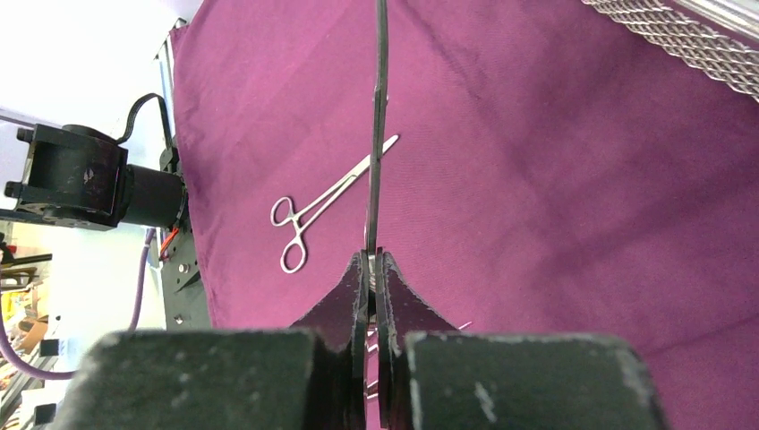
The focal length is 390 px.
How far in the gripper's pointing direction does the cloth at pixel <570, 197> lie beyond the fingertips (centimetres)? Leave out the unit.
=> 4.3
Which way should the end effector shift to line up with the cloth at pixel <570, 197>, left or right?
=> right
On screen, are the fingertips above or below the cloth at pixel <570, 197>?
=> below
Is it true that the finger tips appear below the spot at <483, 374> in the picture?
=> no
